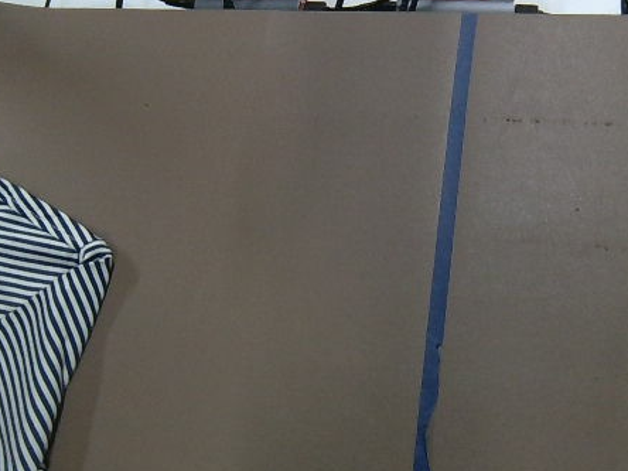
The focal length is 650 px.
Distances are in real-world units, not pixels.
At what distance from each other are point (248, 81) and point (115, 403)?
0.230 m

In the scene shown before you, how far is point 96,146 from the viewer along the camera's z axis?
1.531 ft

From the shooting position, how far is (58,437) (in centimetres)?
41.0

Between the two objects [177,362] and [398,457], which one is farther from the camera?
[177,362]

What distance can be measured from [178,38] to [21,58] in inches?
4.82

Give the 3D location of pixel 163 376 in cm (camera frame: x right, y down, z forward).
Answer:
(-9.3, 8.8, 40.7)

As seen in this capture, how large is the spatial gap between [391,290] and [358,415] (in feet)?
0.249

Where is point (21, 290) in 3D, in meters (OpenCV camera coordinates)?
(-0.193, 0.037, 0.442)

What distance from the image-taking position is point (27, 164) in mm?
474

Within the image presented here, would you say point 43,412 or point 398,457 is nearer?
point 398,457

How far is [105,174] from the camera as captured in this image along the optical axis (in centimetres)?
45.9

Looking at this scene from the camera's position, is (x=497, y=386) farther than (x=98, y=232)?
No

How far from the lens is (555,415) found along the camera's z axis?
35.3 centimetres

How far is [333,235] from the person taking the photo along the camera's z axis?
41.1 cm

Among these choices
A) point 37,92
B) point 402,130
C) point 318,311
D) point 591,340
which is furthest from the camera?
point 37,92

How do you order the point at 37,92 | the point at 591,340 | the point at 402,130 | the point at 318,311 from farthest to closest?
the point at 37,92, the point at 402,130, the point at 318,311, the point at 591,340

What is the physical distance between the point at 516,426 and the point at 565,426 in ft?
0.085

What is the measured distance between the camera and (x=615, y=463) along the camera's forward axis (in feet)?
1.115

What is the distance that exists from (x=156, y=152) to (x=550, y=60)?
269mm

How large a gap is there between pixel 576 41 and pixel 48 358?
1.280 ft

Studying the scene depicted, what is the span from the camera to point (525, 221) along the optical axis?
0.390 metres

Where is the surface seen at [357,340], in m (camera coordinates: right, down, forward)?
(0.026, 0.063, 0.388)

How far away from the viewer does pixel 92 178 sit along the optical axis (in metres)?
0.460
